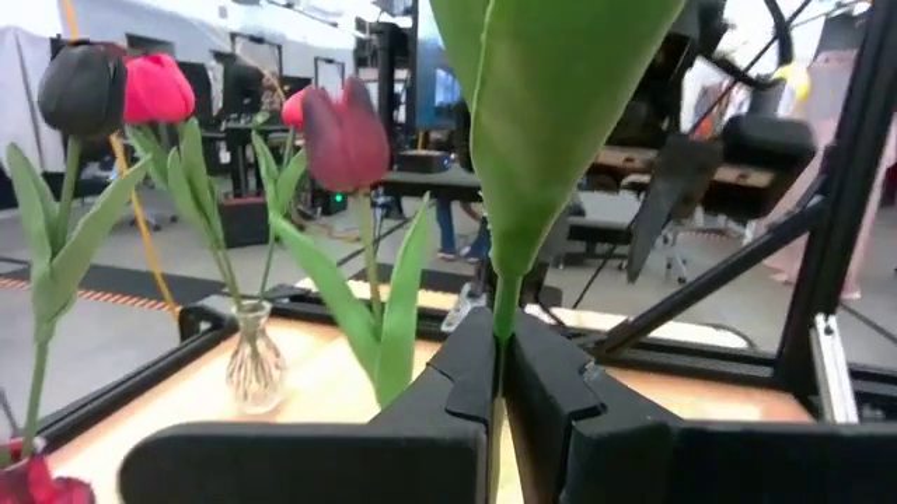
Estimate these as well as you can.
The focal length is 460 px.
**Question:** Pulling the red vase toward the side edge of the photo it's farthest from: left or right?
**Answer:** right

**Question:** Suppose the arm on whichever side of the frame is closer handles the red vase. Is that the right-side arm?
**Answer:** no

